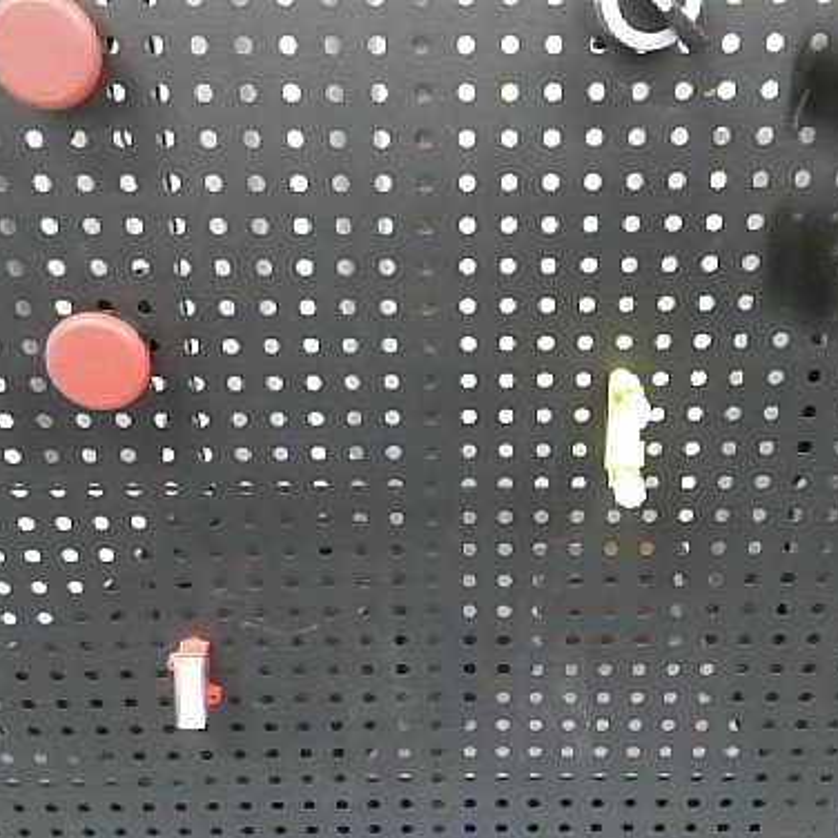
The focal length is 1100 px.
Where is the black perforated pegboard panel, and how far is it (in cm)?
(273, 471), 46.4 cm
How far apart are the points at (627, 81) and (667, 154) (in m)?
0.03
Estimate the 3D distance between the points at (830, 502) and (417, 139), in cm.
23.1
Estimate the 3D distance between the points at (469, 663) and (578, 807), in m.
0.10
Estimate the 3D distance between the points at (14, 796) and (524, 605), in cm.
27.3
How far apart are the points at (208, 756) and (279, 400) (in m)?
0.19
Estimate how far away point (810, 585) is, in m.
0.49
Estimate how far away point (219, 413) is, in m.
0.45
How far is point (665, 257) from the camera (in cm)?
42.6
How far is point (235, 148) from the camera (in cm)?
40.8
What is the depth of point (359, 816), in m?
0.55
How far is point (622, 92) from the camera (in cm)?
40.1
